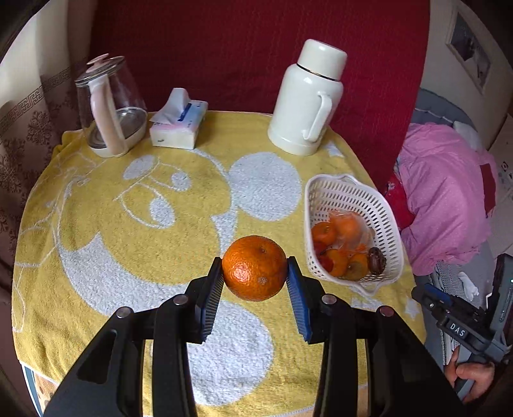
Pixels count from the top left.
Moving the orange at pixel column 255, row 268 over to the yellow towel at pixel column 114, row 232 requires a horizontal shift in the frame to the left.
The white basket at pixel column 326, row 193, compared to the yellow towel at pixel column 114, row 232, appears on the right side in the image.
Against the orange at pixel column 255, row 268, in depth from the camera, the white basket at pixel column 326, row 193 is farther.
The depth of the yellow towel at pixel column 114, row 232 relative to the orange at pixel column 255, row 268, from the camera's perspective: farther.
